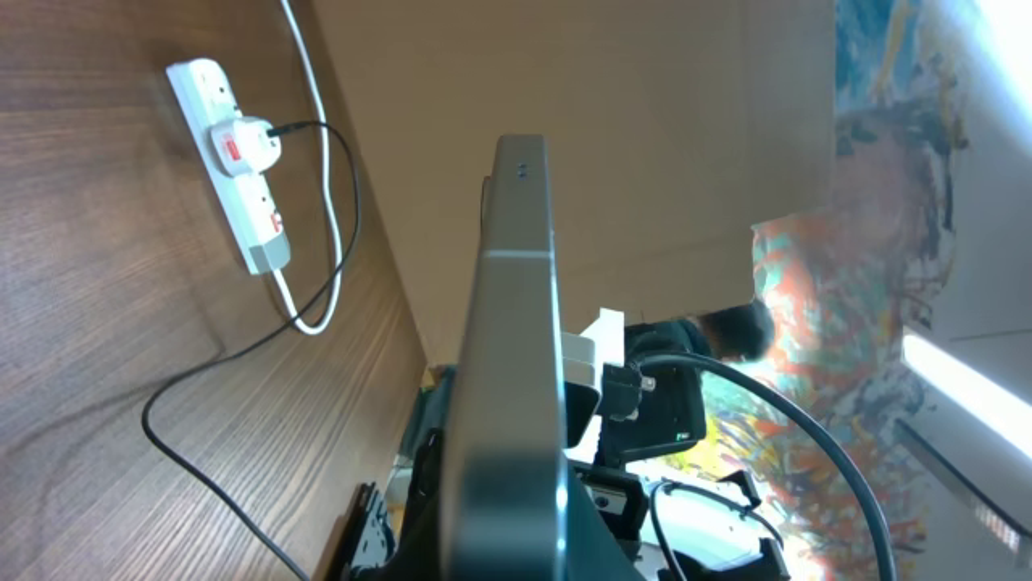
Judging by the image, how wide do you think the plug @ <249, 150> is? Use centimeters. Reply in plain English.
I'd put it at 5.3 centimetres.
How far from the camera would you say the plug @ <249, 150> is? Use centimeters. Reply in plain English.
Approximately 46.6 centimetres.
